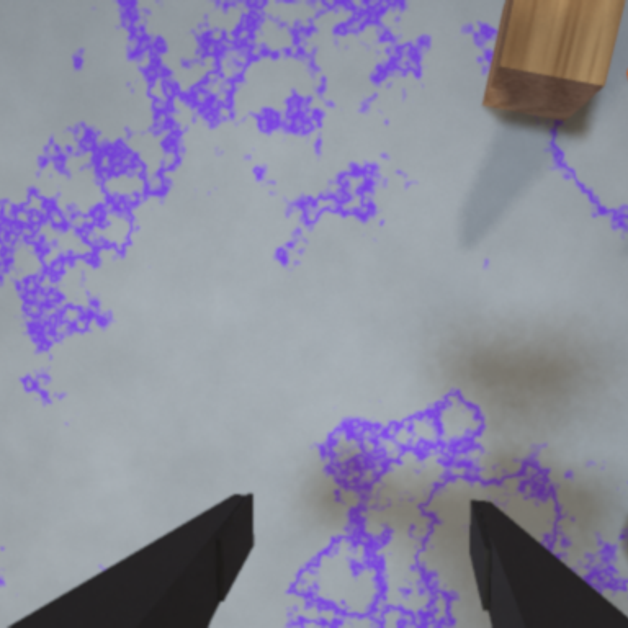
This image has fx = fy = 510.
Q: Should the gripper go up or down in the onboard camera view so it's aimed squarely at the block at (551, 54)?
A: Up.
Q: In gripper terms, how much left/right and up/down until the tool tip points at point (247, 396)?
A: 6.0 cm to the left / 0.7 cm up.
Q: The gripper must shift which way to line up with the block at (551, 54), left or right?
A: Right.
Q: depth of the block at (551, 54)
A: 16.8 cm.
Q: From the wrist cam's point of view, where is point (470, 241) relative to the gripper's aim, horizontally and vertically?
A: 3.9 cm to the right / 7.7 cm up.
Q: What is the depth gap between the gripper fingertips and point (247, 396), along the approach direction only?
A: 10.0 cm.
